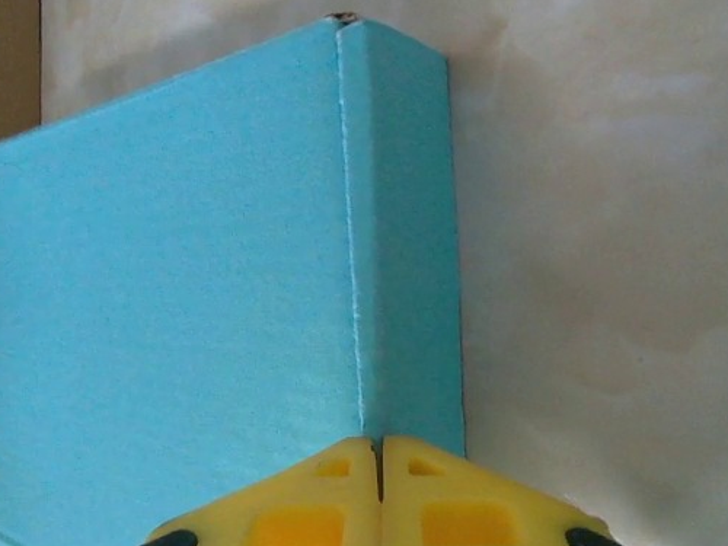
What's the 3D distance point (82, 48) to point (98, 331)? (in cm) 15.7 cm.
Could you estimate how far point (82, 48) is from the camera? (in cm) 24.1 cm.
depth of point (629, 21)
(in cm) 8.4 cm.
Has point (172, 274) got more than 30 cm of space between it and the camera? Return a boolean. False
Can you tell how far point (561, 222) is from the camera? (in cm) 9.5 cm.
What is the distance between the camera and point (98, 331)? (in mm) 143 mm.
